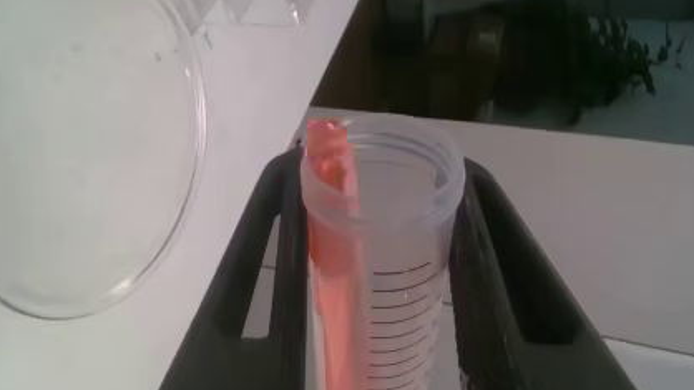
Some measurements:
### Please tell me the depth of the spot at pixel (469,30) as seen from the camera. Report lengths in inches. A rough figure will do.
About 114in.

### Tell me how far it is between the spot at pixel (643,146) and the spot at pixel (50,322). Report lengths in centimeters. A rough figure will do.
Approximately 110cm.

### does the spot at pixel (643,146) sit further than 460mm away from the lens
yes

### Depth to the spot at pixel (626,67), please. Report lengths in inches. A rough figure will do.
The camera is 118in from the spot at pixel (626,67).

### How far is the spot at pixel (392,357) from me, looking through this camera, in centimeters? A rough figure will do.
Around 12cm.

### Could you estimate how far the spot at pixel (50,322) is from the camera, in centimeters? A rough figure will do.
Depth: 23cm.

